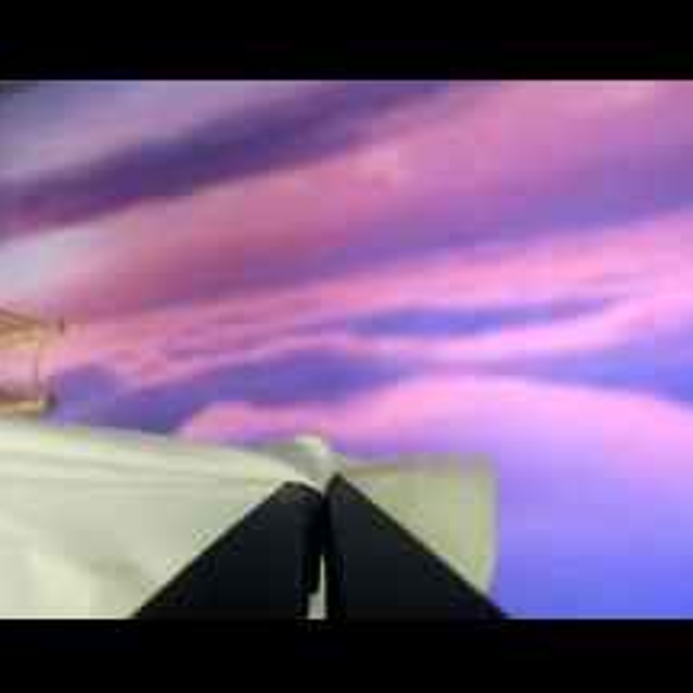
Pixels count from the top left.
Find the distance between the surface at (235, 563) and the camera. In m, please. approx. 0.112 meters
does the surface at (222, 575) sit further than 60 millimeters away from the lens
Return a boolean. true
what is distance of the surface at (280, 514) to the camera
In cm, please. approx. 13.4 centimeters
